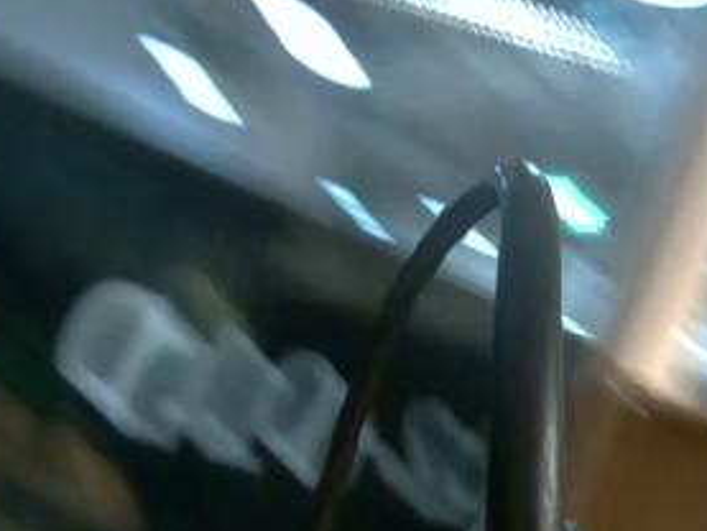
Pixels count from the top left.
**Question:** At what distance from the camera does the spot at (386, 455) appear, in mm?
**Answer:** 751 mm

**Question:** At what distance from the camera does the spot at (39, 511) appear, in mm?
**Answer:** 661 mm

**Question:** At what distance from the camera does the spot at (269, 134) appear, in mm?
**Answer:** 696 mm

